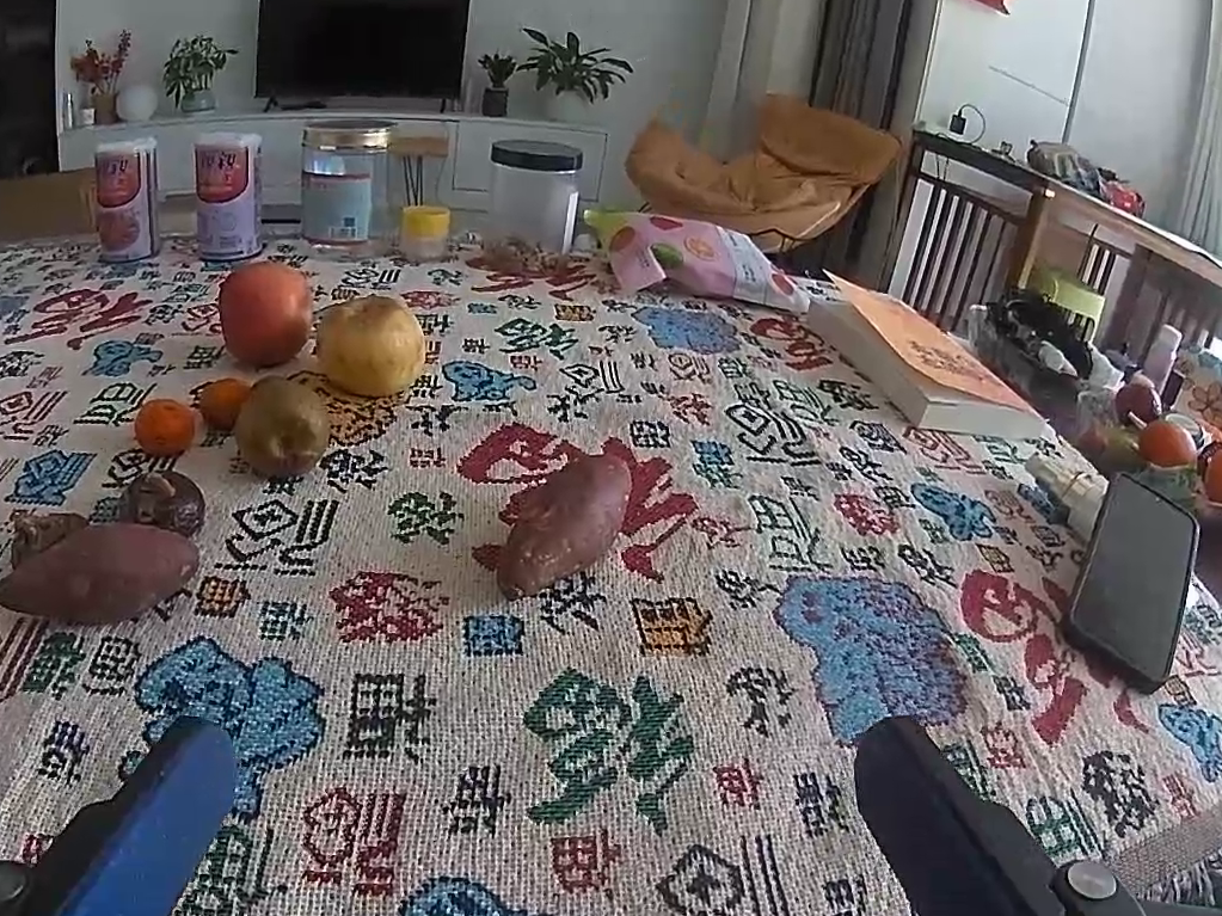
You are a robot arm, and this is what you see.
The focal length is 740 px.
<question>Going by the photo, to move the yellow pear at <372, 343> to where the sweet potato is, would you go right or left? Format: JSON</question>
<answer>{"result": "left"}</answer>
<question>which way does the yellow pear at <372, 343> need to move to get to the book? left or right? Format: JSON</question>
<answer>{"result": "right"}</answer>
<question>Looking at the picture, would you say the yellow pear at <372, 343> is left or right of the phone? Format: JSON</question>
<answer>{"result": "left"}</answer>
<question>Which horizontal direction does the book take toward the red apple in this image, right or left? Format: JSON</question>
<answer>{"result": "left"}</answer>
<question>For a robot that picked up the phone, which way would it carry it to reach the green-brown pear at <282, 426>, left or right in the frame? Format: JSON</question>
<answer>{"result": "left"}</answer>
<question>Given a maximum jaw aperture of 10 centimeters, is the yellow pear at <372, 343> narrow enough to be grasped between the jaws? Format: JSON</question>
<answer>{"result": true}</answer>
